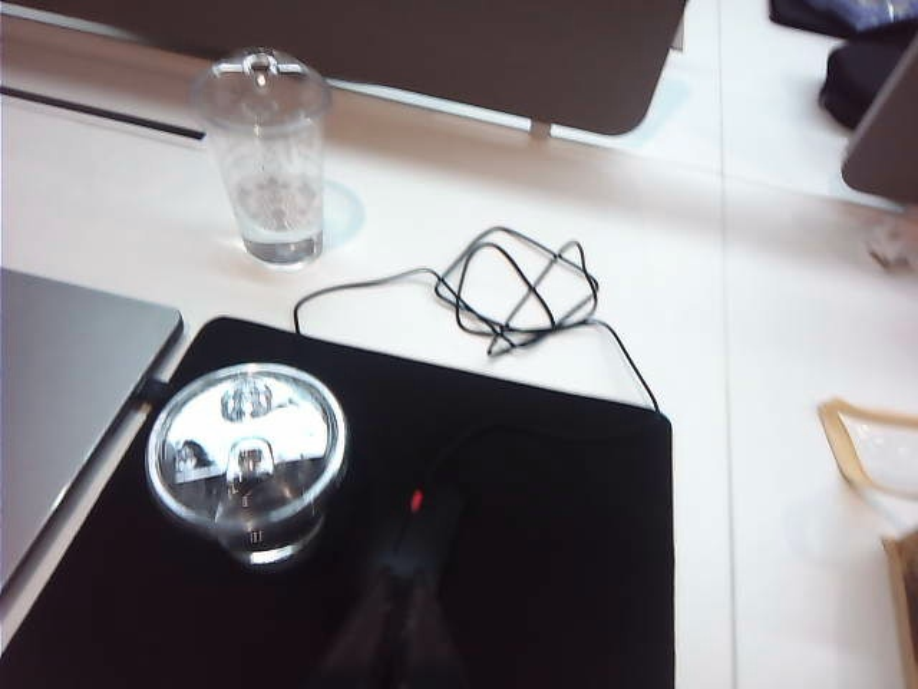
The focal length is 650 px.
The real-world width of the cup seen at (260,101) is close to 76 millimeters.
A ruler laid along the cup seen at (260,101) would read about 163 millimeters.
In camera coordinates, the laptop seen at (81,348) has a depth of 454 millimeters.
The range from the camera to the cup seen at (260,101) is 451 millimeters.
